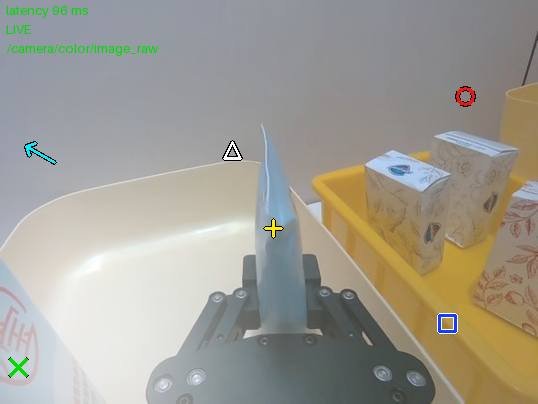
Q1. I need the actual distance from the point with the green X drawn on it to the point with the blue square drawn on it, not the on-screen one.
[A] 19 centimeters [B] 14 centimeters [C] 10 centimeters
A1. [A]

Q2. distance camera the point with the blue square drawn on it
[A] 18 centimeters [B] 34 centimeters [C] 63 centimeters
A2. [A]

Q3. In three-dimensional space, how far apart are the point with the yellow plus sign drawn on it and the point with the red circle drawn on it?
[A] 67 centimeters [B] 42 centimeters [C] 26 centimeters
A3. [B]

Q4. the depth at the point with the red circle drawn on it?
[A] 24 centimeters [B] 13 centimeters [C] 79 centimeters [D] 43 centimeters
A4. [D]

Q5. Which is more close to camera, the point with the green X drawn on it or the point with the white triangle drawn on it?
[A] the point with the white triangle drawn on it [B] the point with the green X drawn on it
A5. [B]

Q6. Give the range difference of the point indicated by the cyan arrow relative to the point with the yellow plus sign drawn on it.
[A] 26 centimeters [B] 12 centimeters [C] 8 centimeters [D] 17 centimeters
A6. [D]

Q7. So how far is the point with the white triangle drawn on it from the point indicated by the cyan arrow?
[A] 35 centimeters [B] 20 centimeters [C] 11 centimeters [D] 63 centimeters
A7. [B]

